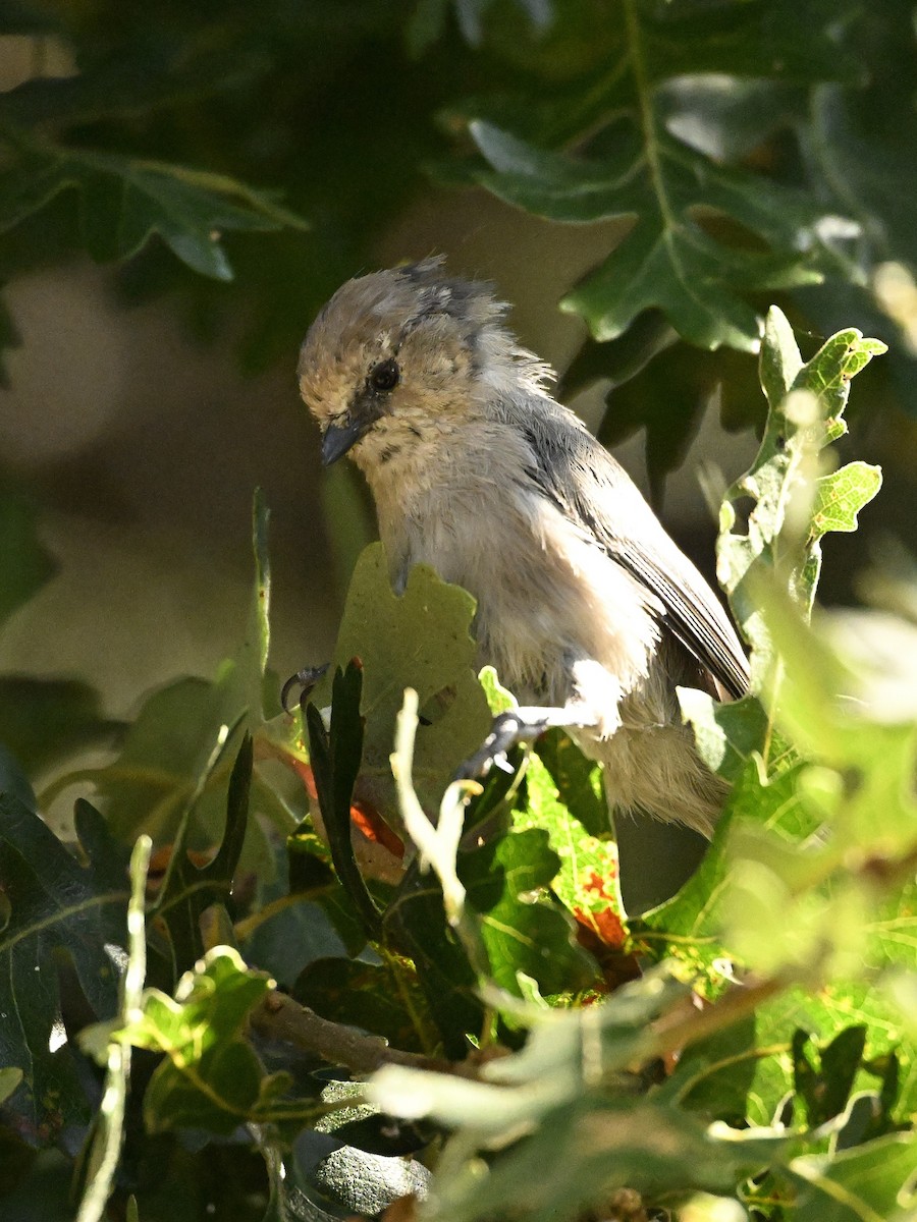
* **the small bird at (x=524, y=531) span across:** 3.2 centimeters
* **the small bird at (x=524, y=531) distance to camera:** 26.6 centimeters
